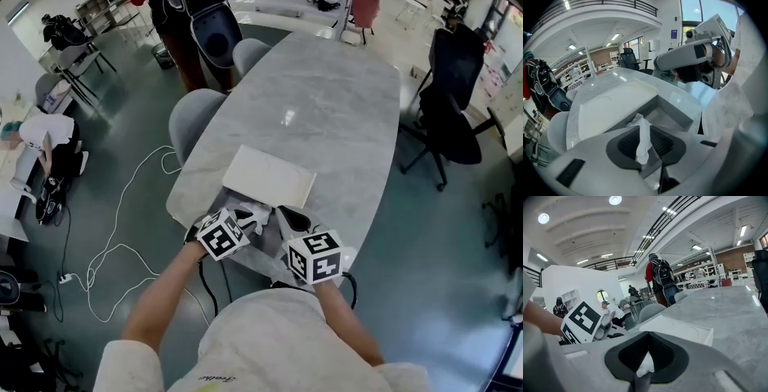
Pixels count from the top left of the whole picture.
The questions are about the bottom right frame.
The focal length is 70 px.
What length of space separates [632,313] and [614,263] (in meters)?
3.924

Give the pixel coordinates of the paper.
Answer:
[645,365]

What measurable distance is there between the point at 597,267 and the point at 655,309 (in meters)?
5.283

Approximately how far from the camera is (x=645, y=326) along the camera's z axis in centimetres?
29.2

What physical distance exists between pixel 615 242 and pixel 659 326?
6.744m

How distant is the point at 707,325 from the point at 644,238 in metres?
4.671

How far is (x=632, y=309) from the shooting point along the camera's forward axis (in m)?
3.001

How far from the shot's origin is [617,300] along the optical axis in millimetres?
3029

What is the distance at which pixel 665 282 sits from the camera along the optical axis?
120.6 cm

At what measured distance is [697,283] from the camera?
8.448ft

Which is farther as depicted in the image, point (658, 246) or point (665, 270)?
point (658, 246)

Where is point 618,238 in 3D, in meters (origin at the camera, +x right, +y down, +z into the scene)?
(-2.199, -4.335, 4.524)

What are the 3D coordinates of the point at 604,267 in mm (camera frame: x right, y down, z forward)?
(-2833, -1874, 4353)

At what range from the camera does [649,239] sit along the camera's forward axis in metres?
3.174

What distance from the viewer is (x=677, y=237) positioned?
1971 millimetres

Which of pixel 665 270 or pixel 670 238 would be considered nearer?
pixel 665 270

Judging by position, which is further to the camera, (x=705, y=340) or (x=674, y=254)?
(x=674, y=254)

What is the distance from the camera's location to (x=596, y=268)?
409.4cm
